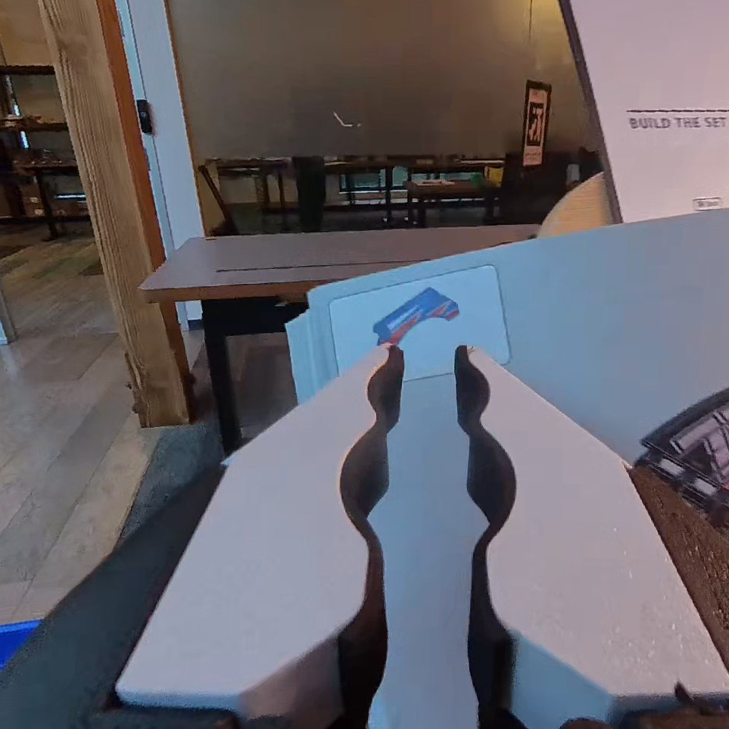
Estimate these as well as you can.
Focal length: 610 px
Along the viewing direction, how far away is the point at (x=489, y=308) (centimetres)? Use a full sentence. The distance from the camera to the point at (x=489, y=308) is 18.1 cm.
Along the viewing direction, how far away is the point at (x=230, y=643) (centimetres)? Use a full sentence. The distance from the camera to the point at (x=230, y=643) is 6.9 cm.
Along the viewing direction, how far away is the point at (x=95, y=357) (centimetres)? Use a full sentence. The distance from the camera to the point at (x=95, y=357) is 329.2 cm.
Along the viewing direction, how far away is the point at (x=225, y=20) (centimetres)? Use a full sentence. The distance from the camera to the point at (x=225, y=20) is 330.5 cm.
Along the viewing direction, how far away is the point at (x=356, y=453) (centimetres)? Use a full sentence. The distance from the camera to the point at (x=356, y=453) is 9.9 cm.
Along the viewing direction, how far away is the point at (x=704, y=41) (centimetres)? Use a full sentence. The distance from the camera to the point at (x=704, y=41) is 22.1 cm.
